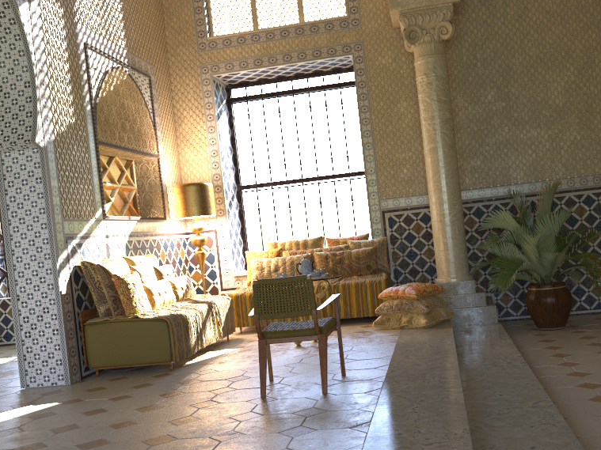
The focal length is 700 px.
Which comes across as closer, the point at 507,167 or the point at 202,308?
the point at 202,308

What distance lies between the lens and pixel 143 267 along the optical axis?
35.1ft

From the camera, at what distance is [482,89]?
1300 centimetres

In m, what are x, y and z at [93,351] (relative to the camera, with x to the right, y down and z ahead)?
(-2.79, 1.71, 9.48)

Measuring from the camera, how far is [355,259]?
12.7 meters

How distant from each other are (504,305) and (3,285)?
10.6 m

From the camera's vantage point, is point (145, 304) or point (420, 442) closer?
point (420, 442)

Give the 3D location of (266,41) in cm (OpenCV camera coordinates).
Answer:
(-66, -357, 1378)

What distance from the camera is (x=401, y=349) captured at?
9.09 meters

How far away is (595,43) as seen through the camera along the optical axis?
12631mm

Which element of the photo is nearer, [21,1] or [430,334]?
[21,1]

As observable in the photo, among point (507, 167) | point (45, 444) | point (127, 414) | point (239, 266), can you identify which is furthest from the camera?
point (239, 266)

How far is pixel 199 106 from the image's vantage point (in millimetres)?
14047

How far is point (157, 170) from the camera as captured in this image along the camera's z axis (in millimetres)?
12989

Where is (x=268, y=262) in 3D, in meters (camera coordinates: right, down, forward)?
(-0.60, 0.71, 13.03)

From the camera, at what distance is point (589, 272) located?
35.0 feet

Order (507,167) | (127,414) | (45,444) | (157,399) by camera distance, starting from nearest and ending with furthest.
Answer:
(45,444) < (127,414) < (157,399) < (507,167)

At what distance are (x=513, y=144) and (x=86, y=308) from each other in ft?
26.3

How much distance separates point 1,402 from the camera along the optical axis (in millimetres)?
8462

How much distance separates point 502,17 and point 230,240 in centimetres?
666

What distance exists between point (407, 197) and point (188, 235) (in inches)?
173

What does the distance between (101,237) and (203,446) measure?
220 inches

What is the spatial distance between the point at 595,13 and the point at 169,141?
826 centimetres
